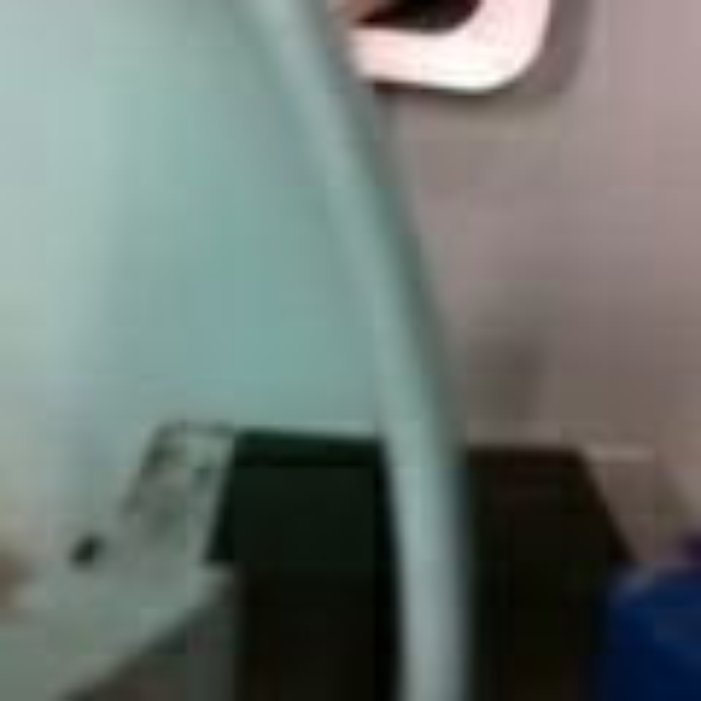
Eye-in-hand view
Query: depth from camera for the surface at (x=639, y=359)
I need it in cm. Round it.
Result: 29 centimeters
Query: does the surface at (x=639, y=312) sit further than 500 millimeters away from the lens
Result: nope
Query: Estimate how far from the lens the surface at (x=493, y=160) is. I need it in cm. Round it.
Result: 30 centimeters
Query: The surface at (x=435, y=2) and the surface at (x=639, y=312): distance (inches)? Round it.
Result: 5 inches
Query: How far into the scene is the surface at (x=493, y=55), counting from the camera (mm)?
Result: 265 millimeters
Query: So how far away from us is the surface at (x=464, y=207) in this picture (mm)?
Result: 307 millimeters
